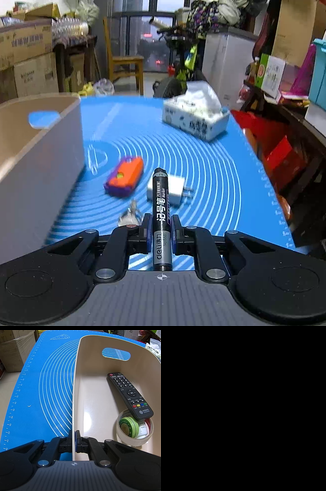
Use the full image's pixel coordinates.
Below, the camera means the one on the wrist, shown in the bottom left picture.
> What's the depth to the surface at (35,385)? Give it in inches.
I'd estimate 10.2 inches.
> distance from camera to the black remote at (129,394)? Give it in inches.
Estimated at 8.9 inches.
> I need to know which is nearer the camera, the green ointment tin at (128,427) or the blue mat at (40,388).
The green ointment tin is closer to the camera.
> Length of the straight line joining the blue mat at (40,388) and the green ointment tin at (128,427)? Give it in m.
I get 0.227 meters.
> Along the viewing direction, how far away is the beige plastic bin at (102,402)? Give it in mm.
Roughly 251 millimeters from the viewpoint.
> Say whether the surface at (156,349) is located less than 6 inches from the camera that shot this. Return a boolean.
false
